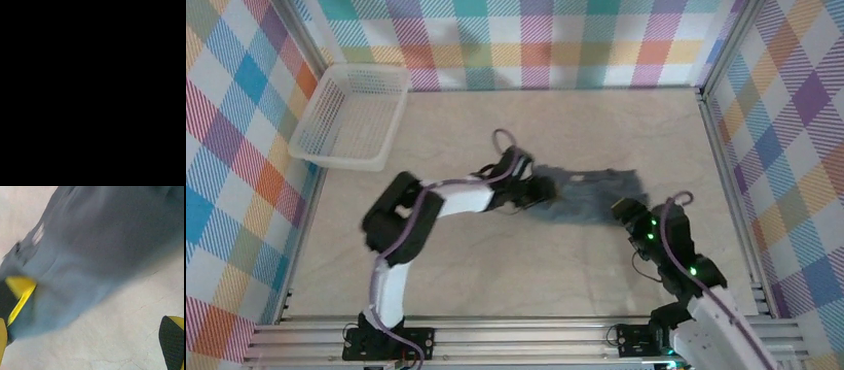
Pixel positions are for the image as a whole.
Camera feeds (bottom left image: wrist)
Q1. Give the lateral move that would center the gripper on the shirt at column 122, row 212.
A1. right by 4.0 cm

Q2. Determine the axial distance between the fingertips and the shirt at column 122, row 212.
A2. 12.7 cm

